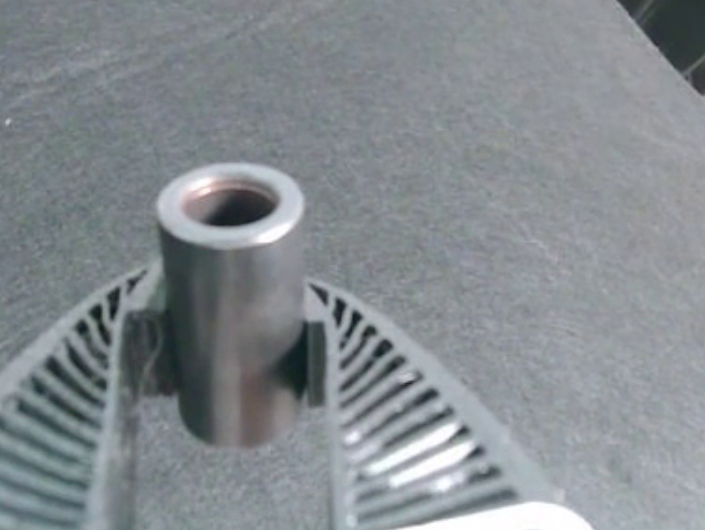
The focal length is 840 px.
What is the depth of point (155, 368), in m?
0.125
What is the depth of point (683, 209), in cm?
37.9
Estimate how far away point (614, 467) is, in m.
0.284
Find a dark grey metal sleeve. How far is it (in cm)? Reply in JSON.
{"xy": [232, 271], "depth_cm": 11.3}
